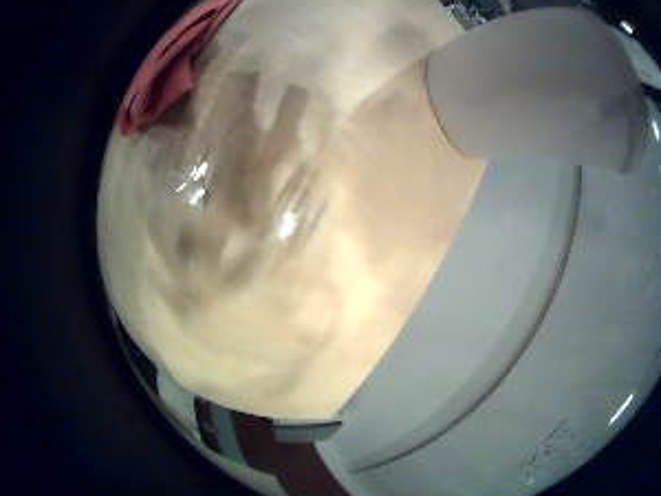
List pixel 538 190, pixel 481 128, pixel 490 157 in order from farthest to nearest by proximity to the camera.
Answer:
pixel 538 190
pixel 490 157
pixel 481 128

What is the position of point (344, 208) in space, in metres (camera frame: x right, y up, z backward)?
(0.011, 0.034, -0.142)

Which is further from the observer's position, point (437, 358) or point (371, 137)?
point (437, 358)

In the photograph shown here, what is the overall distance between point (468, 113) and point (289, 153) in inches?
6.37

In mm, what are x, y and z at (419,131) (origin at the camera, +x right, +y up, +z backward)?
(82, 120, -124)

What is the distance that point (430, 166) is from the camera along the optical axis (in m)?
0.141

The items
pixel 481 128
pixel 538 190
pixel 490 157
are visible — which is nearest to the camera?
pixel 481 128

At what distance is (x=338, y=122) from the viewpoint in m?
0.114

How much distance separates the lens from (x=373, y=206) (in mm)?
145

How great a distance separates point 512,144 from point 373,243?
6.75 inches

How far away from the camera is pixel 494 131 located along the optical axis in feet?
0.234

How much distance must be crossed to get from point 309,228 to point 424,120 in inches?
6.27

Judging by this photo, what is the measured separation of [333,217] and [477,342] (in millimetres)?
647

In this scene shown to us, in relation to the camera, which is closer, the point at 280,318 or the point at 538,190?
the point at 280,318

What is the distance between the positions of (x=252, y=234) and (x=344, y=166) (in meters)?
0.092

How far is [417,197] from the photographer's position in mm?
151

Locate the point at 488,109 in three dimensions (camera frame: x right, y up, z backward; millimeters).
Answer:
(117, 114, -61)

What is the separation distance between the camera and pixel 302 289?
0.161m

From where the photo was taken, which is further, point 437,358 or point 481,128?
point 437,358

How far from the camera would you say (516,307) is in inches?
11.43

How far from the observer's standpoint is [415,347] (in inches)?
24.03

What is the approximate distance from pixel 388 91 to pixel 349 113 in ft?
0.161

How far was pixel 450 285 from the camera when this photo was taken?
54.4cm
